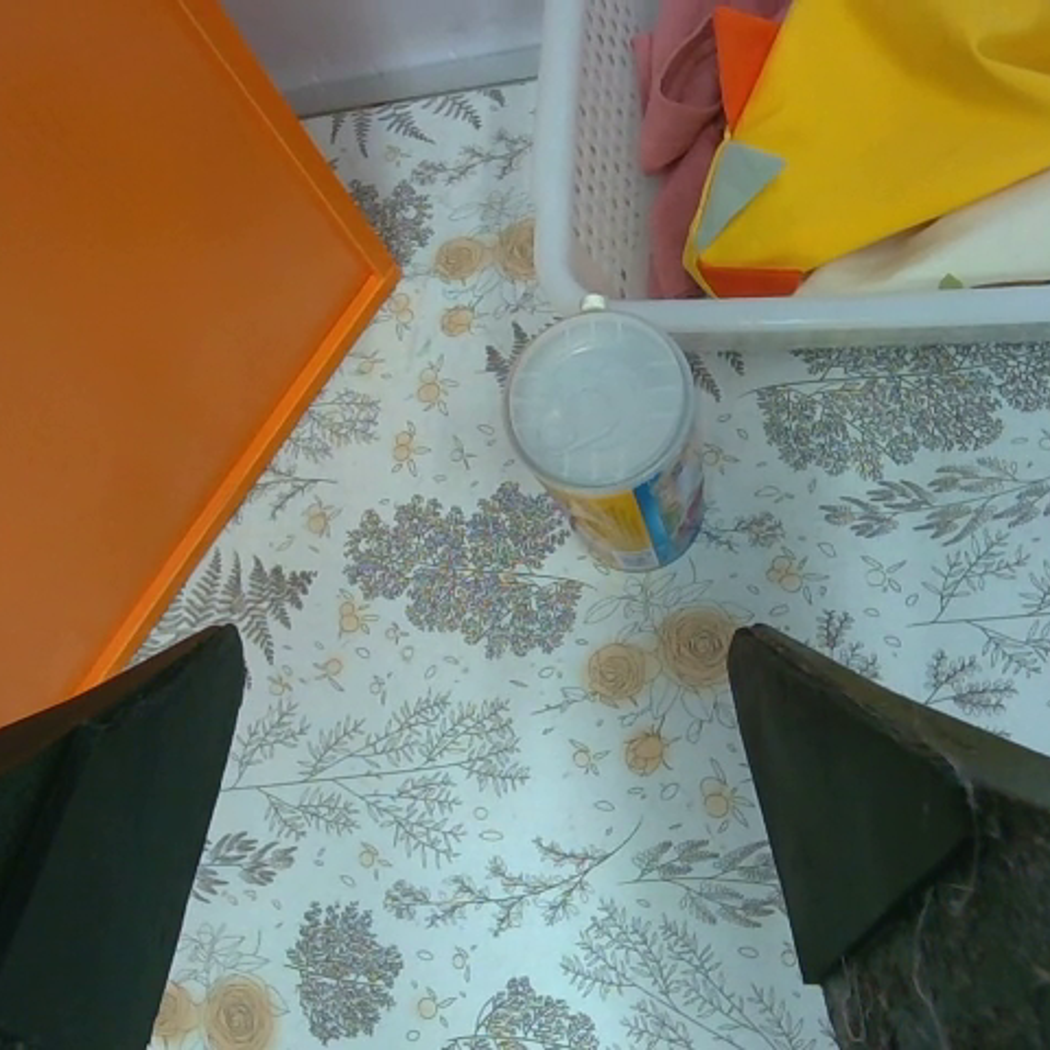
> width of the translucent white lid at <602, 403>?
Probably around 6.4 centimeters.
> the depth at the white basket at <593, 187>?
It's about 38.4 centimeters away.
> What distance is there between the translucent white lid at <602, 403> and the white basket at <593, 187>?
I get 14.7 centimeters.
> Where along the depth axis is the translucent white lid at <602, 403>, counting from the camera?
Around 29.1 centimeters.
